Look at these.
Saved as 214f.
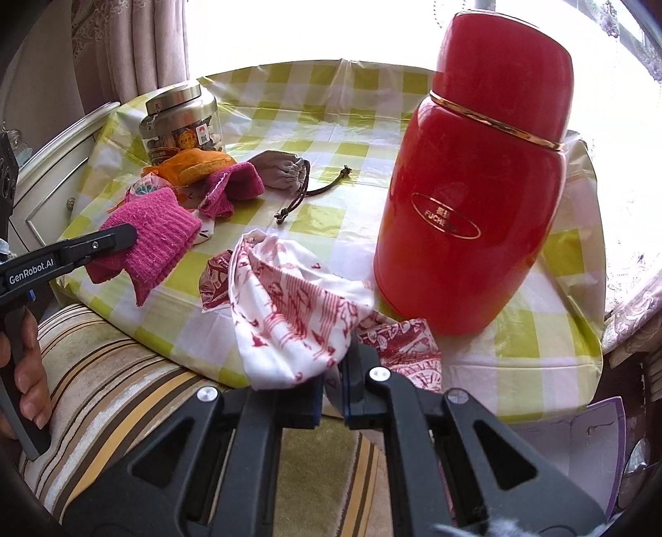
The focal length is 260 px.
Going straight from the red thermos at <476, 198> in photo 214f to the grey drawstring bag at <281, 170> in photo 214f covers 27.7 cm.
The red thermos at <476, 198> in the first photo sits 11.4 cm from the camera.
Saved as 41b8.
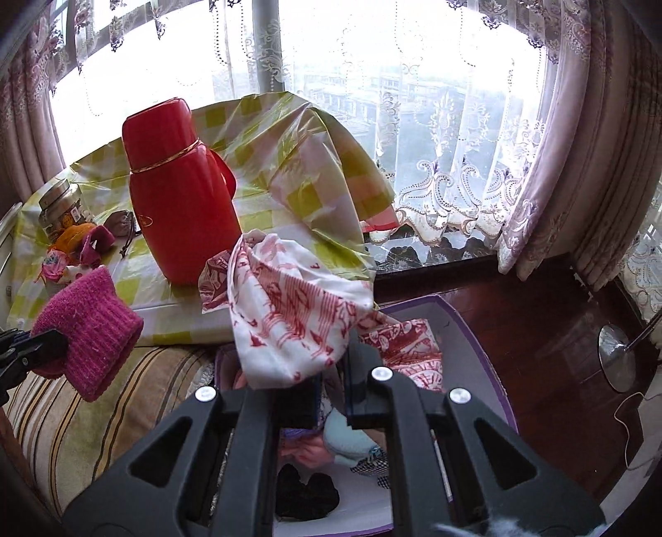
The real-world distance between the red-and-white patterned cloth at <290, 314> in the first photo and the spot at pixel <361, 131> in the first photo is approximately 49.5 cm.
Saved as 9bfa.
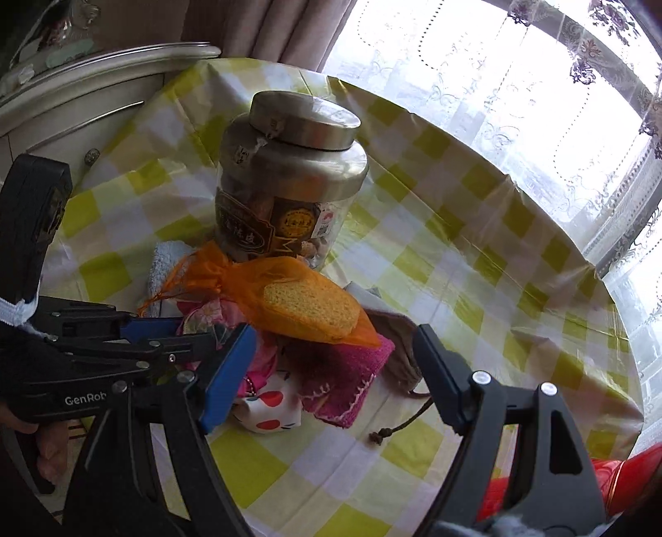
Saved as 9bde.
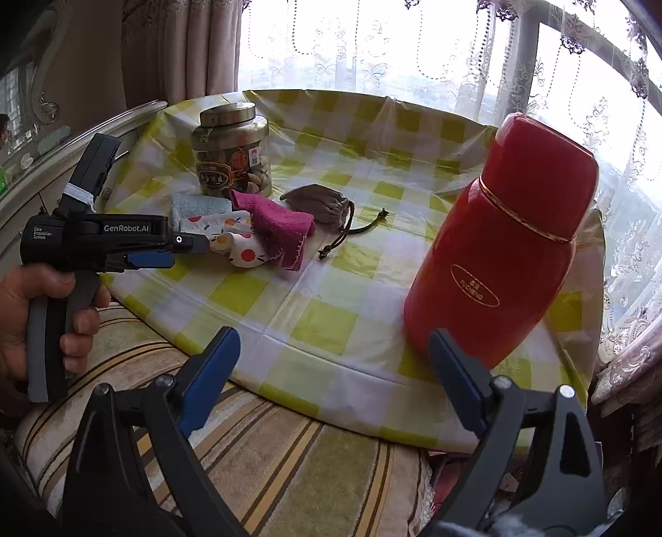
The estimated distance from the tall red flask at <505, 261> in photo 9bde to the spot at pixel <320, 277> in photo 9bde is 21.2 cm.
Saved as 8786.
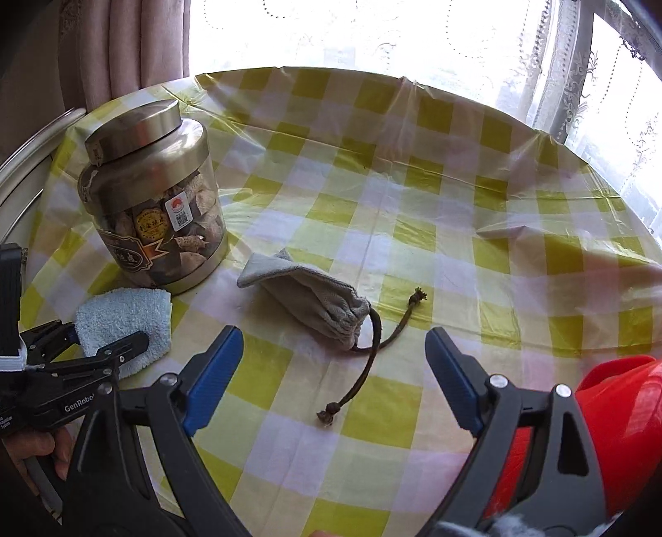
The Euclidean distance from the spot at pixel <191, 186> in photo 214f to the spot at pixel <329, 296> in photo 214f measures 31.6 cm.
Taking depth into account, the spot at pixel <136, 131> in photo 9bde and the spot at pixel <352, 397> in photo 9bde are 67.0 cm apart.
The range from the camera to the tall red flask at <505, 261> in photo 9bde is 14.1 cm.
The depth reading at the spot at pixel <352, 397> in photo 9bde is 20.3 cm.
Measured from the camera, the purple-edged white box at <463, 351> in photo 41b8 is 28.8 cm away.
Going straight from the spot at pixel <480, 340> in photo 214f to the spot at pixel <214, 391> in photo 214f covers 21.0 cm.
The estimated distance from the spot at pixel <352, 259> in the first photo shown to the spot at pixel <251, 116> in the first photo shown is 47.3 cm.
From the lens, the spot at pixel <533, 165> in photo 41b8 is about 73.7 cm away.
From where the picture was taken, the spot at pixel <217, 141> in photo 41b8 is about 58.8 cm away.
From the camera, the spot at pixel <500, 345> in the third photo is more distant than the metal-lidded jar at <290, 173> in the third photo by 14.5 cm.
